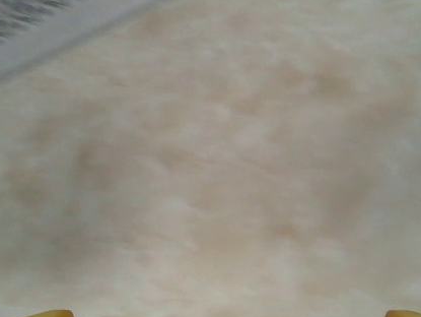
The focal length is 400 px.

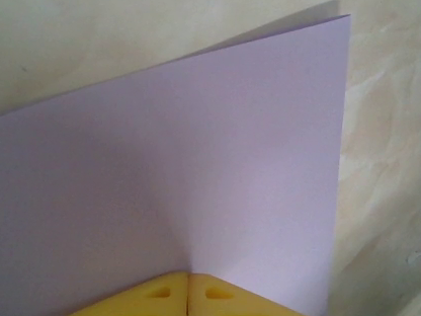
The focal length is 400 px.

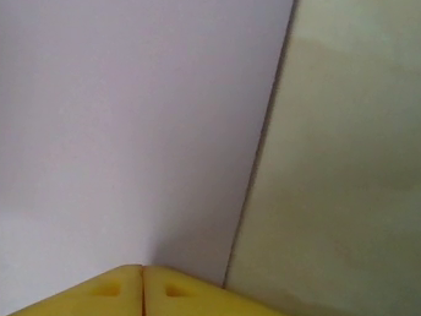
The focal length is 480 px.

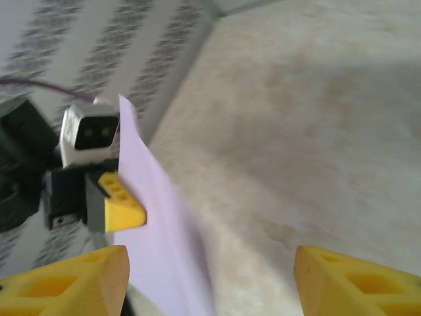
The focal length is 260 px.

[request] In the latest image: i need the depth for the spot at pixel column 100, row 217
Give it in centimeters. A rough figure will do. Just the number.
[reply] 24
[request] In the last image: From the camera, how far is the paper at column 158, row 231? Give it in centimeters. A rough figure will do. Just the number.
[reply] 23
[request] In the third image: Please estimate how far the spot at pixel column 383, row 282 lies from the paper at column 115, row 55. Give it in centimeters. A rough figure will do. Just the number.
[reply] 6
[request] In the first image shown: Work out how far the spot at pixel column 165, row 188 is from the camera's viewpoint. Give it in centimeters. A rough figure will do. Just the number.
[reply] 38
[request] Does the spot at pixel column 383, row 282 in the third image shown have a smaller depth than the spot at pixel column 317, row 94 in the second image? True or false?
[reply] True
